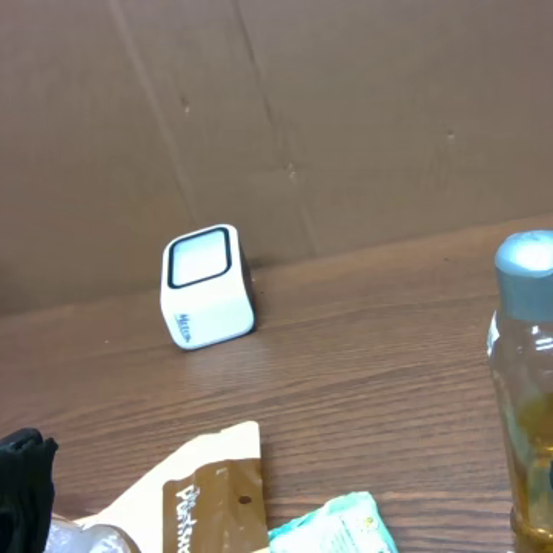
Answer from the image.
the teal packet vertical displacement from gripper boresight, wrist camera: 158 millimeters down
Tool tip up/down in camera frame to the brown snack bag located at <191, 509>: down
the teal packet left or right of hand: right
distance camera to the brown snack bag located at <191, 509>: 287 millimeters
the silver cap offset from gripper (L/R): 80 millimeters right
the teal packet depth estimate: 260 millimeters
